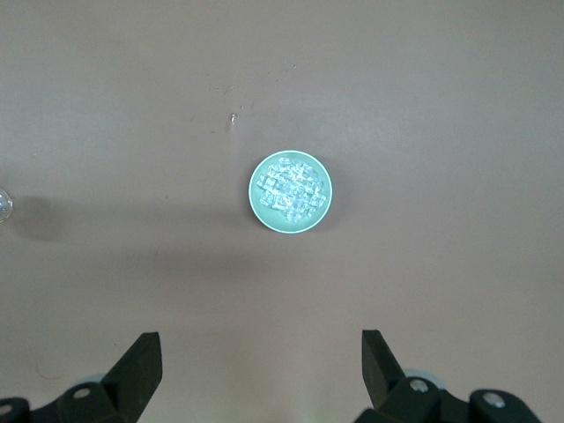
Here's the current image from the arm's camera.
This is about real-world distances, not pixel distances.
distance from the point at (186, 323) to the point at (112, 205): 26 cm.
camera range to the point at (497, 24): 56 cm.
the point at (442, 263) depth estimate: 62 cm.
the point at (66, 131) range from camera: 59 cm.
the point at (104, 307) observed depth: 64 cm.
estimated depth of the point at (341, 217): 61 cm.
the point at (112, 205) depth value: 61 cm.
